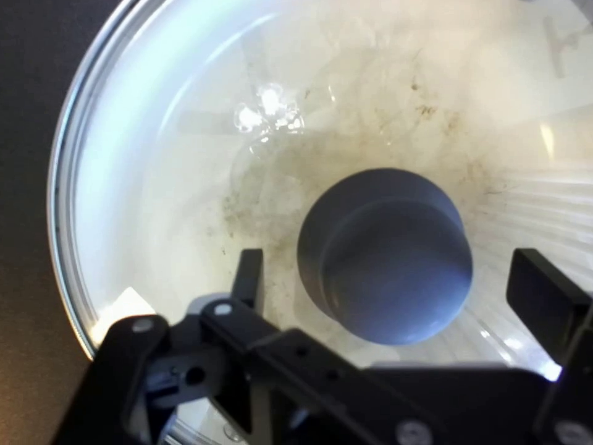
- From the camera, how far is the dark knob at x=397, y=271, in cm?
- Maybe 15.2 cm.
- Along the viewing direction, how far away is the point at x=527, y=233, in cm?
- About 26.3 cm from the camera.
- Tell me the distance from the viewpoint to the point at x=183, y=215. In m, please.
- Roughly 0.265 m.
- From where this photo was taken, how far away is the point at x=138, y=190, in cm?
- Depth: 23.8 cm.
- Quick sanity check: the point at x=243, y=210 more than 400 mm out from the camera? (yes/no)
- no
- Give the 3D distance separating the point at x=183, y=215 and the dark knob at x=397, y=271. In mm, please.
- Roughly 153 mm in a straight line.
